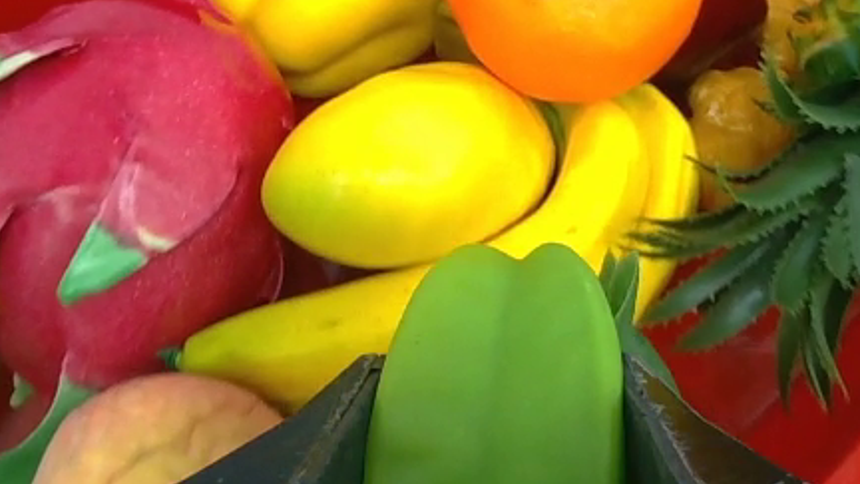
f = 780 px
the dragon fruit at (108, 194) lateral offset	9.3 cm left
